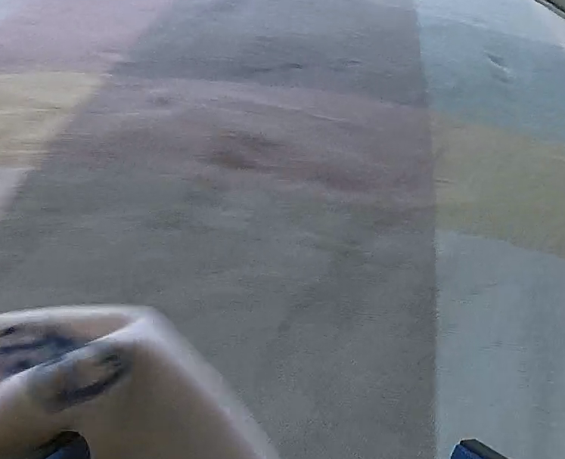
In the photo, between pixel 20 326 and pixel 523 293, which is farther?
pixel 523 293

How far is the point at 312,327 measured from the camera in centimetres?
24.5

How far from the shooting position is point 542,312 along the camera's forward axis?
262 millimetres

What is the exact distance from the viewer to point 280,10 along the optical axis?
526mm

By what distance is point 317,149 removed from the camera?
13.64 inches

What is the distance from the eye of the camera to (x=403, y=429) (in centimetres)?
21.0

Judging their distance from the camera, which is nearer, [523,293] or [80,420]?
[80,420]

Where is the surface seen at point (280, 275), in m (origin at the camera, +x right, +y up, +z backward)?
(-0.001, -0.022, -0.266)

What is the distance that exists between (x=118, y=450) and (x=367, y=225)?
200mm

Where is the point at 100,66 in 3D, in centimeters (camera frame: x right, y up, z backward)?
(-14.2, 13.2, -41.6)

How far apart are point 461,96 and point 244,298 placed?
0.27m

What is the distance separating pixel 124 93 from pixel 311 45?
16.9cm

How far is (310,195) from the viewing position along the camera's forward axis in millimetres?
312

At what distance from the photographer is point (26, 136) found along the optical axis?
34.1 cm

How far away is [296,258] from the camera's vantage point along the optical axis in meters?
0.28

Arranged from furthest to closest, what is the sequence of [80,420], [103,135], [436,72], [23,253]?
[436,72]
[103,135]
[23,253]
[80,420]

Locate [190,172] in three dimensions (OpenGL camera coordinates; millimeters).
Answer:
(-52, 33, -320)

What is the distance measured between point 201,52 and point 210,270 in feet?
0.80

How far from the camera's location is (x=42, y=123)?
0.35m

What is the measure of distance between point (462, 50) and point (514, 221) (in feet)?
0.83

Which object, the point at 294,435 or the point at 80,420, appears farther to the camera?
the point at 294,435

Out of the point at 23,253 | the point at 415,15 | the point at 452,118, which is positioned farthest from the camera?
the point at 415,15

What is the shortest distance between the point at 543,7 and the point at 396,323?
2.071ft
